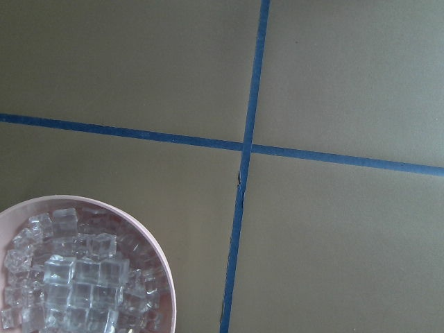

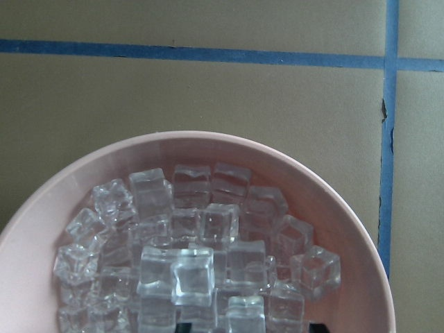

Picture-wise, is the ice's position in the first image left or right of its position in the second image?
Left
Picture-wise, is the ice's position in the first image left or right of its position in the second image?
Left
